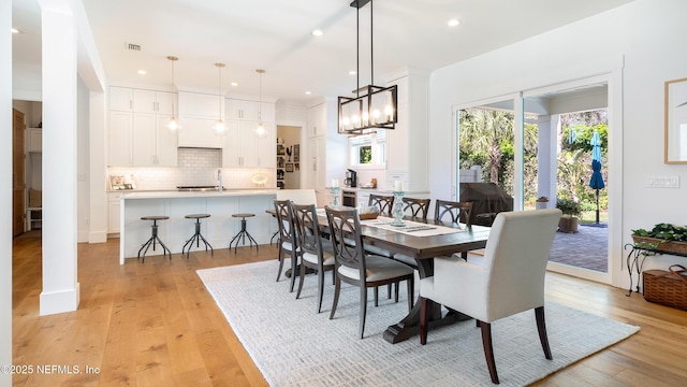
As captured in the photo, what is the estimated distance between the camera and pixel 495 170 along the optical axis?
511 cm

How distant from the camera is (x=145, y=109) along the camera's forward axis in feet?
22.8

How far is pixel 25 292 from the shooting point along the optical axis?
355 centimetres

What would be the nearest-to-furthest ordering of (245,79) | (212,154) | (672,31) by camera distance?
(672,31) → (245,79) → (212,154)

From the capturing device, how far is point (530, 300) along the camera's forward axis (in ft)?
7.41

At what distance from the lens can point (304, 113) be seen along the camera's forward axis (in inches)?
341

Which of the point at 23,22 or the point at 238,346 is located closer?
the point at 238,346

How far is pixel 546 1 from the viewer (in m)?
3.54

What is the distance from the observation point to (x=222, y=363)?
228 centimetres

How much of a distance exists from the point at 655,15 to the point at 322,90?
5083mm

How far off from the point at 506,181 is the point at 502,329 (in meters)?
2.69

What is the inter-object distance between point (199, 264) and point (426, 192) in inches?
139

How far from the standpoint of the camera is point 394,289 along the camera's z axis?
3.55 metres

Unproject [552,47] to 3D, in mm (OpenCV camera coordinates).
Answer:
(2453, -1709, 4289)

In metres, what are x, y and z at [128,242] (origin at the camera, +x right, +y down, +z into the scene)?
(-2.96, 0.67, 5.03)

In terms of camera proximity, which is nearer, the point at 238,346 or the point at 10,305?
the point at 10,305

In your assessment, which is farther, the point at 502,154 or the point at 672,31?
the point at 502,154

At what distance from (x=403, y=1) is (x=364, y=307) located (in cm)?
289

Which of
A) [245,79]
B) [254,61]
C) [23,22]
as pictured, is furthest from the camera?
[245,79]

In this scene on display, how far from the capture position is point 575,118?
427 cm

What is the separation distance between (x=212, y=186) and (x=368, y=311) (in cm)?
559

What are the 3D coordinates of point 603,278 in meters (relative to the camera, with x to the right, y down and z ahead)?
(2.75, 0.90, 3.86)

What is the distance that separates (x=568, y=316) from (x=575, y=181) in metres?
1.97
